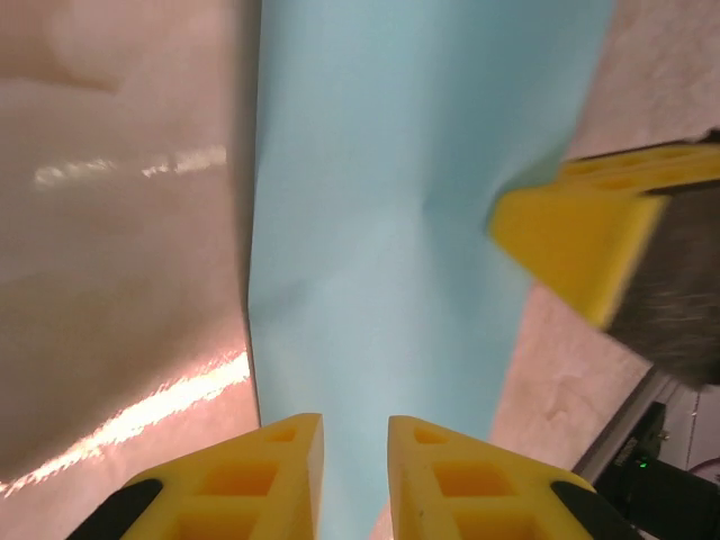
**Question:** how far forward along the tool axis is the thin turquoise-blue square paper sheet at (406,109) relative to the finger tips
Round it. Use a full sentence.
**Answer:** Counting only the direction the gripper points, the thin turquoise-blue square paper sheet at (406,109) is ahead of the jaw tips by 7 cm.

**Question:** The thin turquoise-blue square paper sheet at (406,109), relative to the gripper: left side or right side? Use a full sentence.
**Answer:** Relative to the end effector, the thin turquoise-blue square paper sheet at (406,109) falls on the right.

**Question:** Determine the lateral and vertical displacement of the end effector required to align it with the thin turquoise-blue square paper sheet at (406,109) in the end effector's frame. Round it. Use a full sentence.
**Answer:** The alignment correction needed for the thin turquoise-blue square paper sheet at (406,109) in the end effector's frame is 1 cm right and 6 cm up.

